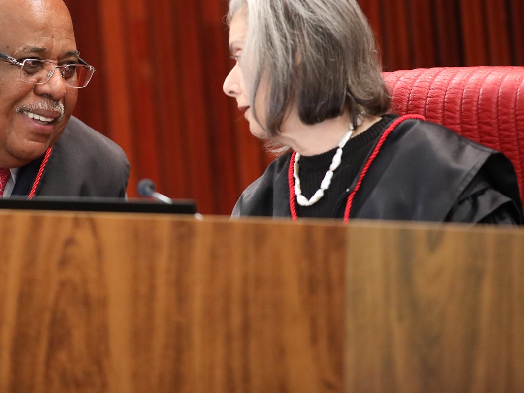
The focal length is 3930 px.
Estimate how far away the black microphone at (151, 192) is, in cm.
432.1
